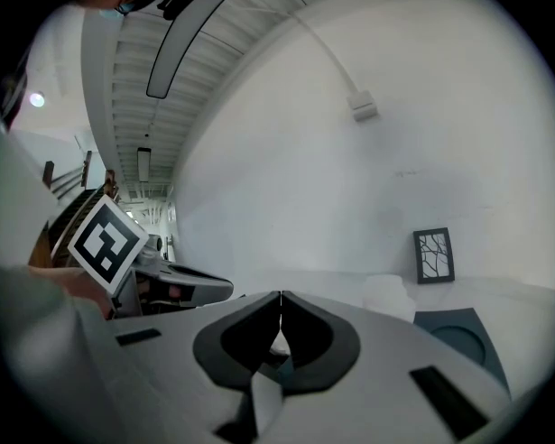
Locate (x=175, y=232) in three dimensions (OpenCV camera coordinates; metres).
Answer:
(-2.169, 0.216, 2.525)

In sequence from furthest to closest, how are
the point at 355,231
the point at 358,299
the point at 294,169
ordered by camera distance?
the point at 294,169
the point at 355,231
the point at 358,299

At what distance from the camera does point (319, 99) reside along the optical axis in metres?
0.454

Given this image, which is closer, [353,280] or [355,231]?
[353,280]

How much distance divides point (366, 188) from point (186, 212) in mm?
2107

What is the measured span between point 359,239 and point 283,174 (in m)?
0.421

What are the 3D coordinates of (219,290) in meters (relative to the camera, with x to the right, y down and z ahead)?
(-0.074, 0.087, 0.156)

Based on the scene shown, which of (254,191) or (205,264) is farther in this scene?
(205,264)

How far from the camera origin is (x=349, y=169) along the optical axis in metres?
0.427

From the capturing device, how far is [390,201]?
1.161ft

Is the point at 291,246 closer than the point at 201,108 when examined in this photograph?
Yes

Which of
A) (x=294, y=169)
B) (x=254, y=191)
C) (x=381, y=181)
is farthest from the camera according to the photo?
(x=254, y=191)

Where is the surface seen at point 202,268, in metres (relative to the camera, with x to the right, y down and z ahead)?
(-0.924, 0.571, 1.520)

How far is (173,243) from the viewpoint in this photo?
113.46 inches

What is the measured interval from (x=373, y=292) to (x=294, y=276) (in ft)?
1.512

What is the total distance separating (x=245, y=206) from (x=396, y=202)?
0.735m

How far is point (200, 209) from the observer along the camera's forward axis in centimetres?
134.4

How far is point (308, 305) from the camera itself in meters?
0.079

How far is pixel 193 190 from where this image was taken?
1477 mm

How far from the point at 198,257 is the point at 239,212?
1173mm

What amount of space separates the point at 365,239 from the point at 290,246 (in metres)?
0.327

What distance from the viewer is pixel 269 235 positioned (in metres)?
0.708

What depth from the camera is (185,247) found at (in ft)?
6.659
